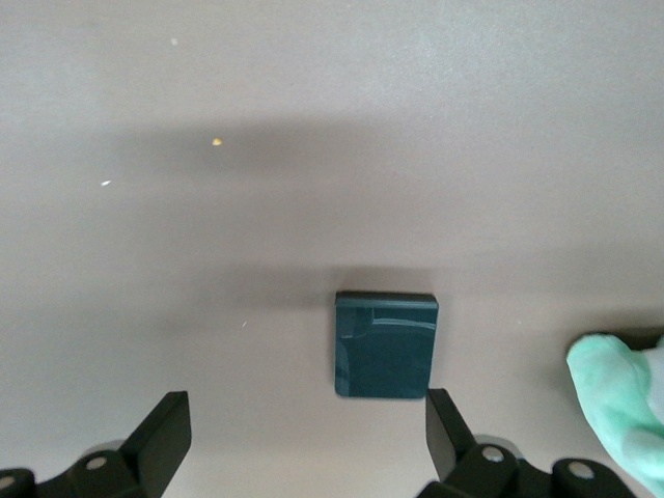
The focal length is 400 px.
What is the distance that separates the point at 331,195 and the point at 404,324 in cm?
10.3

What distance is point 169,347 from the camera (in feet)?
1.026

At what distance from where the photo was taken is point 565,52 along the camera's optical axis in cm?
22.7

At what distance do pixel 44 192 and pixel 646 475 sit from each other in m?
0.407

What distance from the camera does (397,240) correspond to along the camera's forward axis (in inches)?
10.76

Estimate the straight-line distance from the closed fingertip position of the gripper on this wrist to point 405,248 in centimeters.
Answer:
14.0

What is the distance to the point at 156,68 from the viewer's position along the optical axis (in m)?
0.241

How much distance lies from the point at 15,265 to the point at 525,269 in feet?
1.207

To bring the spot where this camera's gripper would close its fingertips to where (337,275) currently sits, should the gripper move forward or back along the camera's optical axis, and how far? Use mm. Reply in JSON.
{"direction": "forward", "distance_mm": 121}

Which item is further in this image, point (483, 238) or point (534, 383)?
point (534, 383)

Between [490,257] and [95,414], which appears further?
[95,414]

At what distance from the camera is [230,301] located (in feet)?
0.971

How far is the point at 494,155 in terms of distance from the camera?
25.0 centimetres

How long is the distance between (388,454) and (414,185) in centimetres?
23.3

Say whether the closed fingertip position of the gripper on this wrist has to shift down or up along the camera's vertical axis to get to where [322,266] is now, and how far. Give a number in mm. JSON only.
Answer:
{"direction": "up", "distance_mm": 49}

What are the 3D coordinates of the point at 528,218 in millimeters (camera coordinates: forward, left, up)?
(263, -128, 21)

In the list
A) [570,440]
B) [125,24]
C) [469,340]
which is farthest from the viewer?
[570,440]

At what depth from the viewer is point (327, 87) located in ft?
0.789

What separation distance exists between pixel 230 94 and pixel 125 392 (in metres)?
0.255

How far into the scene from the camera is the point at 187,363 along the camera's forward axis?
318 mm

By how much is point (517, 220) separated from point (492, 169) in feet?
0.128

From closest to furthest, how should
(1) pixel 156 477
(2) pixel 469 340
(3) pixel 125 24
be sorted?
(1) pixel 156 477 < (3) pixel 125 24 < (2) pixel 469 340

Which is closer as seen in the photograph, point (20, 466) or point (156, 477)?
point (156, 477)

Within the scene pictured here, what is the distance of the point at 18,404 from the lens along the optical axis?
1.117 ft

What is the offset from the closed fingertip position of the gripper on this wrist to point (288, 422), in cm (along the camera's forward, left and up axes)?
(17.0, 2.7, -8.4)

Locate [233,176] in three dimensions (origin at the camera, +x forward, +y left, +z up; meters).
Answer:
(0.263, 0.066, 0.048)

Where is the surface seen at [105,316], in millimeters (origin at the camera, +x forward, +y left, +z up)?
(305, 176, -51)
